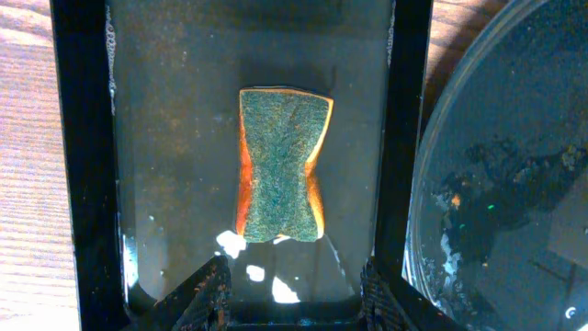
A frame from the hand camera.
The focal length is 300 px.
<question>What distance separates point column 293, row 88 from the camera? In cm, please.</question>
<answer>19</answer>
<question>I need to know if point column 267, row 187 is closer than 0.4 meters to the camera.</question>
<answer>yes</answer>
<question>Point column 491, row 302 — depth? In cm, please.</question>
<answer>23</answer>
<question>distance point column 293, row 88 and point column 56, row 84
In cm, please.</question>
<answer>15</answer>
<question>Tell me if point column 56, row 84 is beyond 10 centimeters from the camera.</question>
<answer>yes</answer>
